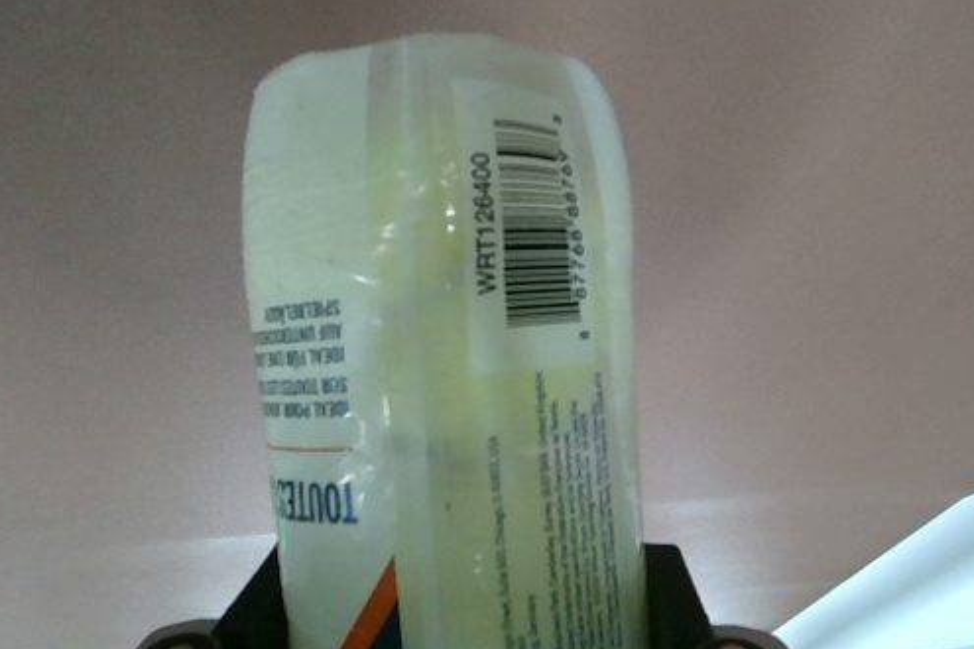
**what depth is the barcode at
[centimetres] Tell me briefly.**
Looks like 12.2 cm.

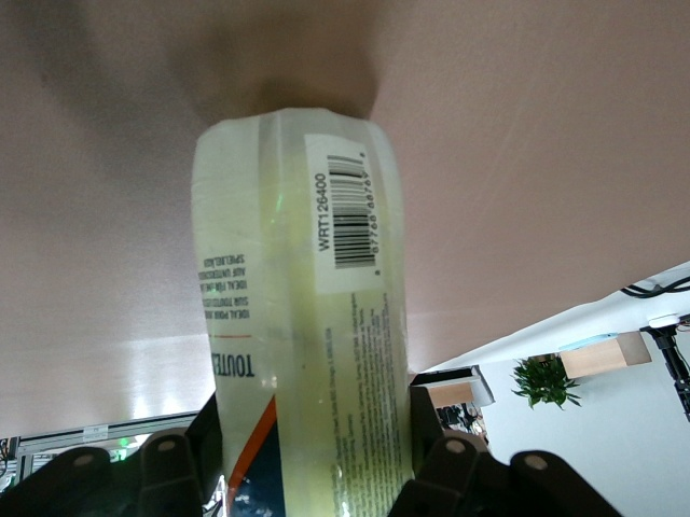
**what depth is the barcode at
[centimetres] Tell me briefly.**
Looks like 11.8 cm.

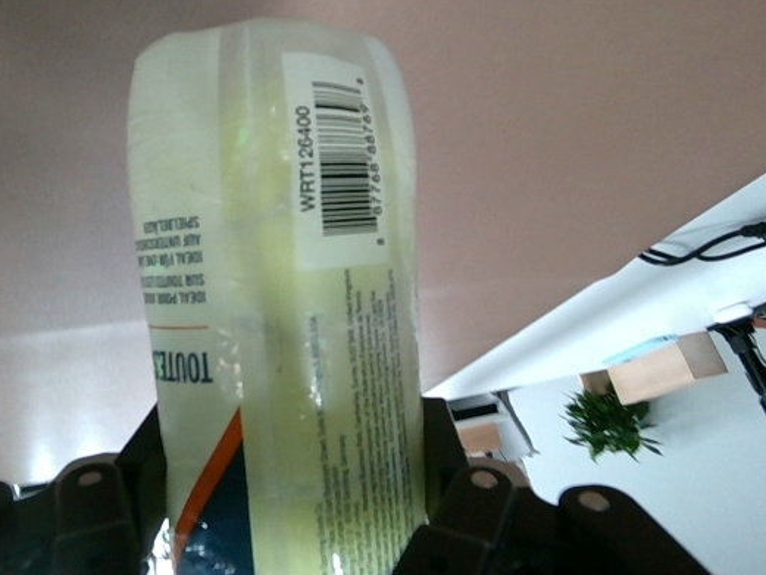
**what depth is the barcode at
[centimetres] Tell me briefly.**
Looks like 11.9 cm.

